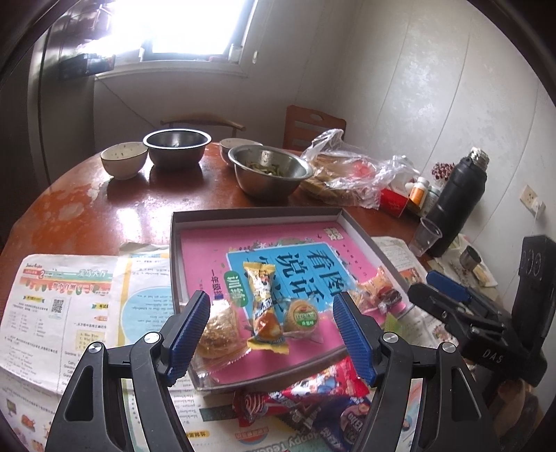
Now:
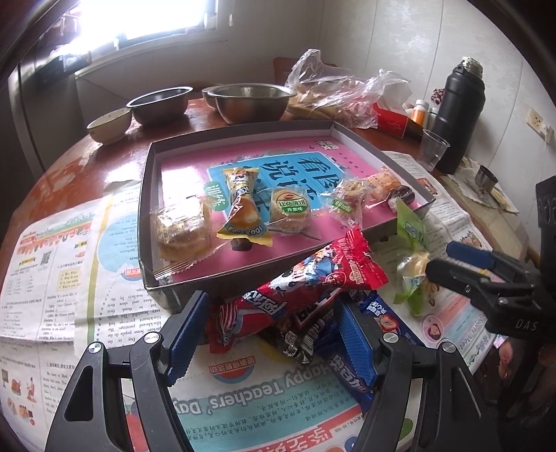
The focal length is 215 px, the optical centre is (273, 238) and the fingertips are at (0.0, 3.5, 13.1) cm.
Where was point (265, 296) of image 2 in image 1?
[286, 397]
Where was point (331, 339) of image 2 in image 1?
[324, 417]
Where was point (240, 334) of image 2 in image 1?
[262, 416]
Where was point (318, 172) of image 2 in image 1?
[324, 269]
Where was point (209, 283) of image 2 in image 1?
[242, 386]
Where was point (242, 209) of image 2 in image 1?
[268, 324]
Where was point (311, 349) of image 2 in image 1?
[310, 425]
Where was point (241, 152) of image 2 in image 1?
[257, 236]
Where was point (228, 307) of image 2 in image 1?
[255, 399]
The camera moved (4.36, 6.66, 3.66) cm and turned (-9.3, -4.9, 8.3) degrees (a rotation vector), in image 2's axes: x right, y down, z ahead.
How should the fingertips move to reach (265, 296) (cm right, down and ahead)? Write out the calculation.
In image 1: (286, 397)
Lens distortion: too large to triangulate
Depth by eye ~ 11.4 cm
Right of the camera = (x - centre x) * depth / focal length = (265 - 273) * 11.4 / 215 = -0.4 cm
Down from the camera = (y - centre y) * depth / focal length = (296 - 238) * 11.4 / 215 = 3.1 cm
From the fingertips = (right, down, depth) - fingertips = (-0.4, 3.1, 11.4) - (0.0, 3.5, 13.1) = (-0.4, -0.4, -1.7) cm
Between the fingers? yes
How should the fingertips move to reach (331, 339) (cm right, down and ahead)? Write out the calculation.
In image 1: (324, 417)
Lens distortion: too large to triangulate
Depth by eye ~ 12.1 cm
Right of the camera ~ 3.6 cm
Down from the camera ~ 6.3 cm
From the fingertips = (right, down, depth) - fingertips = (3.6, 6.3, 12.1) - (0.0, 3.5, 13.1) = (3.6, 2.8, -1.0) cm
Between the fingers? no
